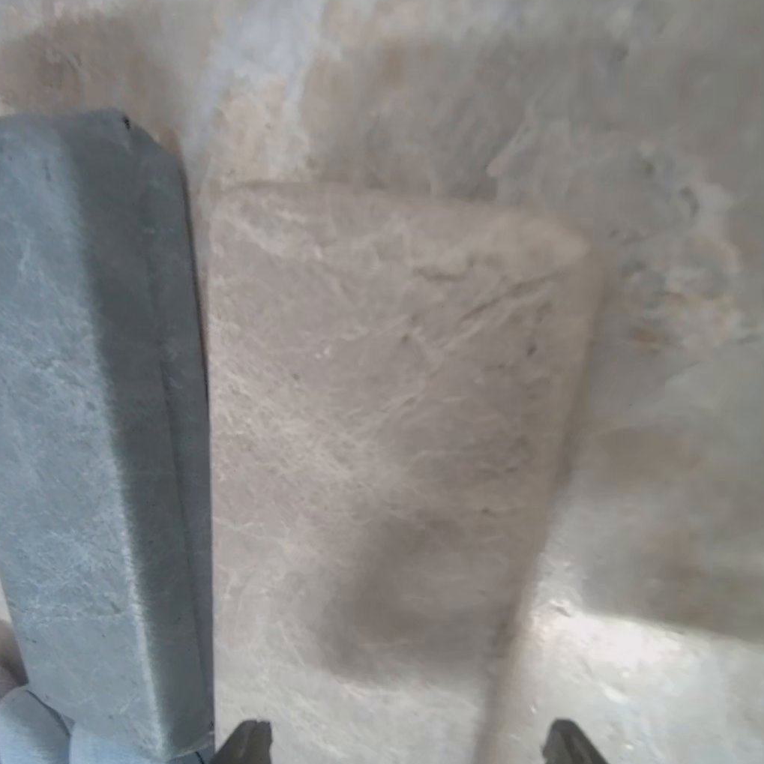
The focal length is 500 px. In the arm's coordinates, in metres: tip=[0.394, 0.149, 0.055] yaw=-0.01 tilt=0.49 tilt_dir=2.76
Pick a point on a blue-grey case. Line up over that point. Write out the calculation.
Blue-grey case: pixel (71, 414)
Where the gripper would land: (425, 708)
Gap right in the image ≈ -0.097 m
Gap up in the image ≈ 0.046 m
Image right, in the arm's axes = (cos(yaw), sin(yaw)) = (cos(-0.01), sin(-0.01)) = (1.000, -0.010)
Image up, in the arm's axes = (-sin(yaw), cos(yaw)) = (0.010, 1.000)
Move = gap right × image right + gap up × image up = -0.097 × (1.000, -0.010) + 0.046 × (0.010, 1.000) = (-0.097, 0.047) m
Goal = tip + move = (0.394, 0.149) + (-0.097, 0.047) = (0.297, 0.196) m
Distance to move = √((-0.097)² + 0.047²) = 0.108 m
Lined up already (within 0.02 m)? 0.108 ≥ 0.02, so no
